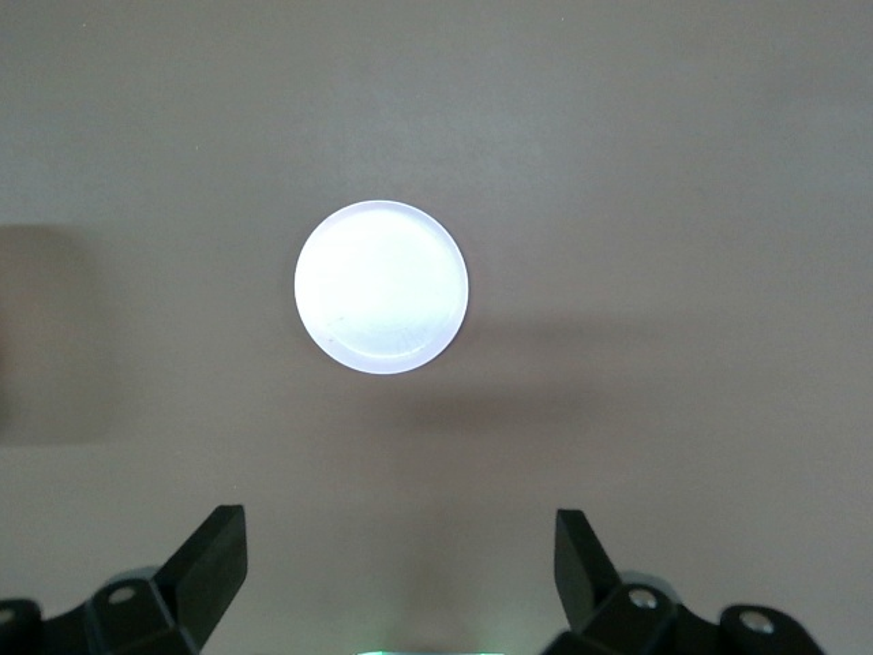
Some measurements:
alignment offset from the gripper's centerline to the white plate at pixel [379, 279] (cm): left 5 / up 7
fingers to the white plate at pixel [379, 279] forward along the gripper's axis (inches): 16
